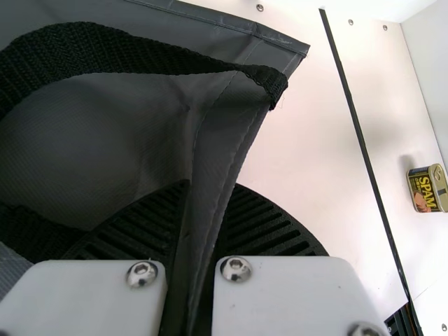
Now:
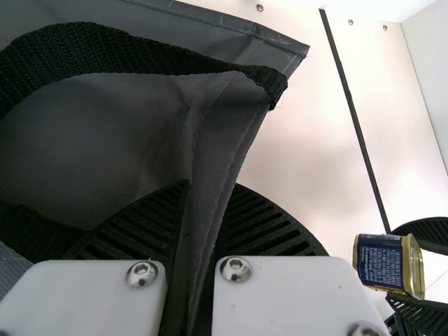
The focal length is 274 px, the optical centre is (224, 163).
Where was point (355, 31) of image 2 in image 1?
[355, 31]
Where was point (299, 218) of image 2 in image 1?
[300, 218]
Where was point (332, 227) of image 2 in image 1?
[332, 227]
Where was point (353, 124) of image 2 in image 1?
[354, 125]
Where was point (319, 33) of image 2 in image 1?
[319, 32]
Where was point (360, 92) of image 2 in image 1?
[360, 92]
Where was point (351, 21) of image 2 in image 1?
[351, 21]
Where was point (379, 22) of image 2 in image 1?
[379, 22]
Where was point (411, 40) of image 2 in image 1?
[410, 40]
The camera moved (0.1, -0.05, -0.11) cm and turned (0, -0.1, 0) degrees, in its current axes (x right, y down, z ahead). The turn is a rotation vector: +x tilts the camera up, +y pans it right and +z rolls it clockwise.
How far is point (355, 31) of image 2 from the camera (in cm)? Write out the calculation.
In image 1: (355, 31)
Lens distortion: small
Corrected for the turn = (355, 31) rotated by (0, 0.1, 0) degrees = (356, 31)
Parallax in x = 356 − 355 = 1 px, too small to triangulate
Estimated depth ≈ 60.7 cm
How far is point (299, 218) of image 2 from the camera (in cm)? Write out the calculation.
In image 1: (300, 218)
Lens distortion: small
Corrected for the turn = (300, 218) rotated by (0, 0.1, 0) degrees = (301, 218)
Parallax in x = 301 − 299 = 2 px, too small to triangulate
Estimated depth ≈ 42.9 cm
